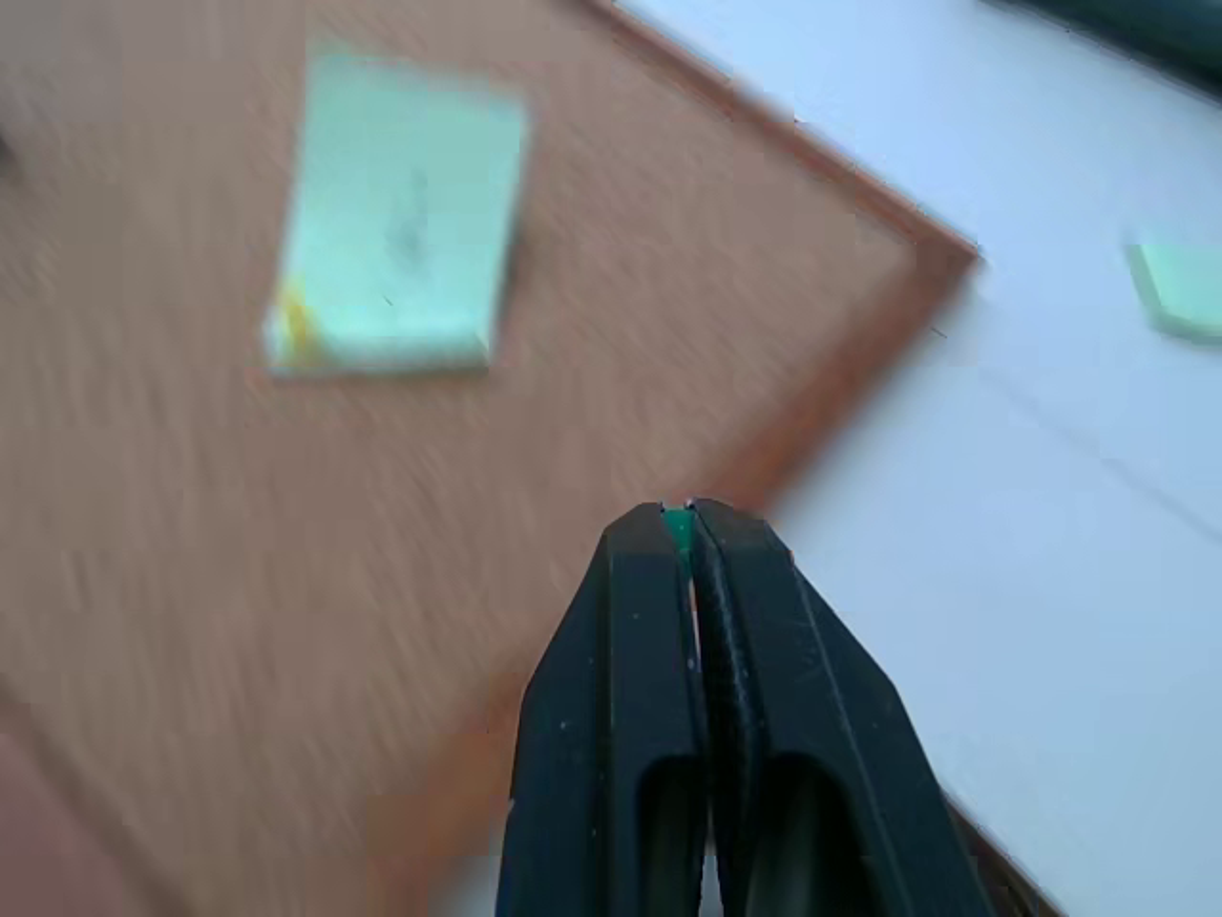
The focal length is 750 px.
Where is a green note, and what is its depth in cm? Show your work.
Position in the image: (409, 153)
Opposite edges: (292, 208), (509, 244)
Apparent size = sqrt((509 - 292)**2 + (244 - 208)**2) = 220 px
Actual size ~ 5.1 cm
Distance = focal length * actual size / apparent size = 750 * 5.1 / 220 = 17.4 cm
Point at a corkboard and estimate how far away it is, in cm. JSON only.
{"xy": [270, 581], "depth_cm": 14.3}
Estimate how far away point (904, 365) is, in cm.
23.3
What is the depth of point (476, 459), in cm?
16.9
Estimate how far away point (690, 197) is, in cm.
24.0
